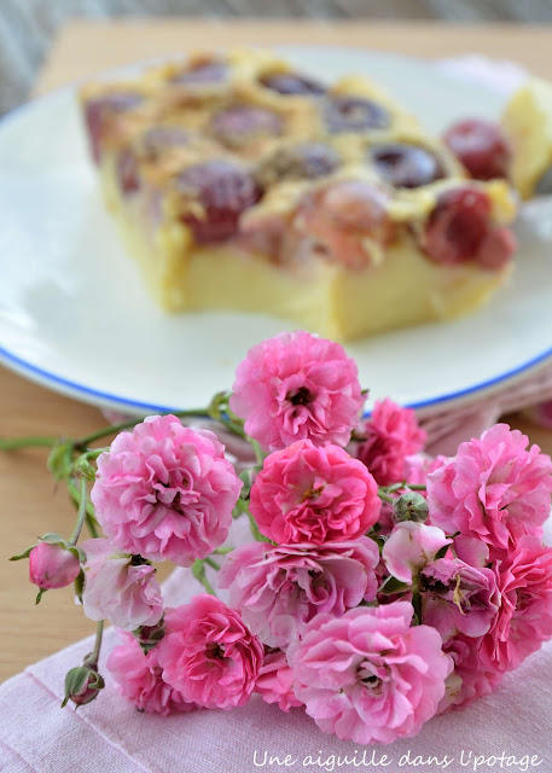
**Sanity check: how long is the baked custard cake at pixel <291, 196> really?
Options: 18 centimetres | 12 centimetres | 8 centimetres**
12 centimetres

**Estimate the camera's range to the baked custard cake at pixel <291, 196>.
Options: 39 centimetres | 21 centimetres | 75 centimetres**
39 centimetres

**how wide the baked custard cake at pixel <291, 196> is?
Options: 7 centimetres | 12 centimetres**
7 centimetres

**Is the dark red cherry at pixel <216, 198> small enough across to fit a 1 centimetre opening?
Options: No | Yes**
No

